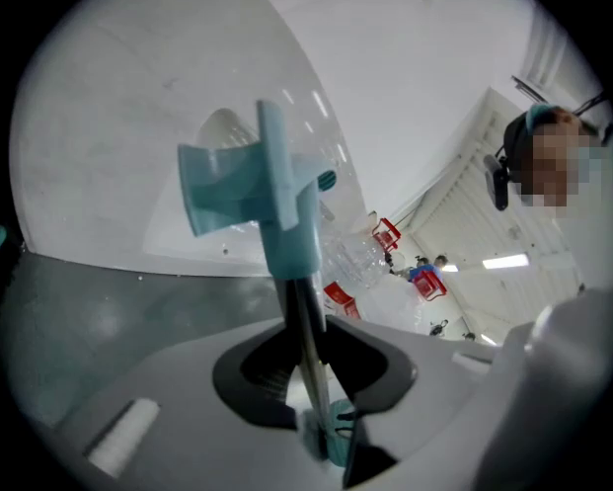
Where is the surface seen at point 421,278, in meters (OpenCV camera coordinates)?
(0.444, 0.125, 0.483)

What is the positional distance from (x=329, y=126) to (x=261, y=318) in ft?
1.830

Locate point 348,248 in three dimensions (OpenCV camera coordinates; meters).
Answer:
(0.156, 0.011, 0.533)

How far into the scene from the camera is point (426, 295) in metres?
0.446

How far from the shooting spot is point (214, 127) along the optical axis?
0.144 metres

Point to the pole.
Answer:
[305, 330]

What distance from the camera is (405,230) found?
5319 mm

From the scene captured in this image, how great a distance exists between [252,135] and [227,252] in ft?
1.037

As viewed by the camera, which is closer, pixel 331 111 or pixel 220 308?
pixel 331 111

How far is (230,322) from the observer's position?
37.5 centimetres

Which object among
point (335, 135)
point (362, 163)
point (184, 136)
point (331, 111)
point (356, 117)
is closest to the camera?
point (184, 136)

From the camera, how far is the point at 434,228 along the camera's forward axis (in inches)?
150.28

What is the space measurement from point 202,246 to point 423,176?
1915mm

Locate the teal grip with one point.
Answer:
(272,191)

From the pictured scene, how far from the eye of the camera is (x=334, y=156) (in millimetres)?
272

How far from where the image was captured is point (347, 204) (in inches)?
18.26

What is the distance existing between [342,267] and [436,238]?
5.475m

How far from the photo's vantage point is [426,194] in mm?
2710

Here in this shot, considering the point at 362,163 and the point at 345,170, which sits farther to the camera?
the point at 362,163
